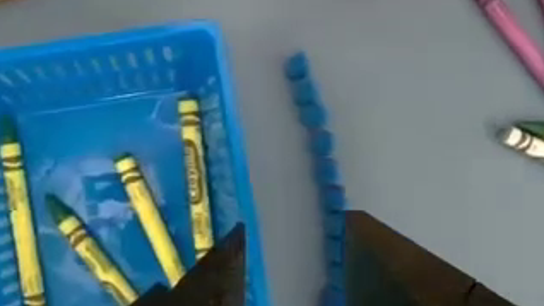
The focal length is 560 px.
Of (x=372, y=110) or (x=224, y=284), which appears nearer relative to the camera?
(x=224, y=284)

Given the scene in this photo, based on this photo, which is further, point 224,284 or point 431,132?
point 431,132

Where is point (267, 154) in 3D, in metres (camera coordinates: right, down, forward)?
(-0.003, 0.001, 0.258)

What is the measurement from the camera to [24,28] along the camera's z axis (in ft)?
0.793

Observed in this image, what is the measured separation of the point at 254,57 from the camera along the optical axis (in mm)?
258

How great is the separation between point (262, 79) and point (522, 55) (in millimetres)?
126

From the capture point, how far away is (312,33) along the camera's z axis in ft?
0.862

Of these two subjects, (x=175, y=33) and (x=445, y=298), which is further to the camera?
(x=175, y=33)

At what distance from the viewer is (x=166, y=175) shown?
0.248 m

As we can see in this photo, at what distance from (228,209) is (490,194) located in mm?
128

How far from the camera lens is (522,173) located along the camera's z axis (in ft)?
0.909

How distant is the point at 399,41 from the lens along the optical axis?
0.883 feet

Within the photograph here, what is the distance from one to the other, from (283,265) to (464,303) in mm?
192

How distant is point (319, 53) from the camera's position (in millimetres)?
263

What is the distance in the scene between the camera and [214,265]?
7.9 cm

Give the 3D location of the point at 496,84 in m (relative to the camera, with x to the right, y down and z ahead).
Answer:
(0.108, -0.033, 0.276)

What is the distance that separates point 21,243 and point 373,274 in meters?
0.191

